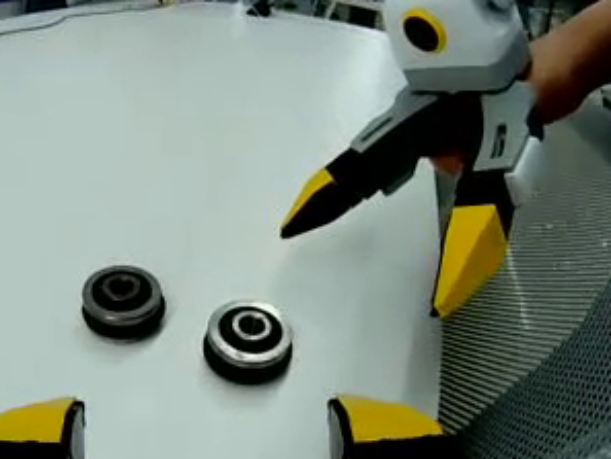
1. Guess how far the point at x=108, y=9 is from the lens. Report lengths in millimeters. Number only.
1205
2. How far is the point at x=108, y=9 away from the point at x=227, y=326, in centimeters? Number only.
140
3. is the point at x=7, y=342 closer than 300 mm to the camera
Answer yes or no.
Yes
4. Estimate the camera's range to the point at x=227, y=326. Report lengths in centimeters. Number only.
21
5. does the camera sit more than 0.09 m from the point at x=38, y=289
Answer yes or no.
Yes
